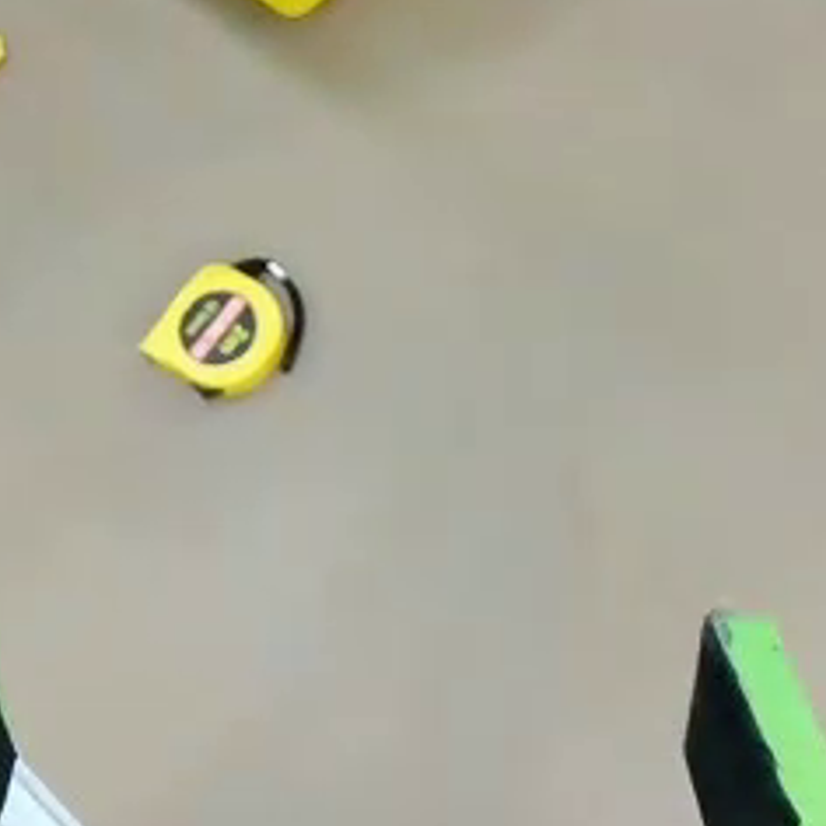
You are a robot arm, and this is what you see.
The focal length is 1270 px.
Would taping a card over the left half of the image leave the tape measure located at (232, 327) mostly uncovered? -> no
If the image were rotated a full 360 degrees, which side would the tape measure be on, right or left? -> left
